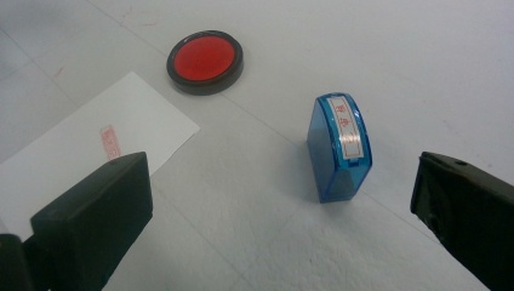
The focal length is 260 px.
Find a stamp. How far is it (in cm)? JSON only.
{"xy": [338, 146], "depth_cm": 13.2}
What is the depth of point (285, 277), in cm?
15.7
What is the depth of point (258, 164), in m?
0.194
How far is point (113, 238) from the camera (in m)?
0.069
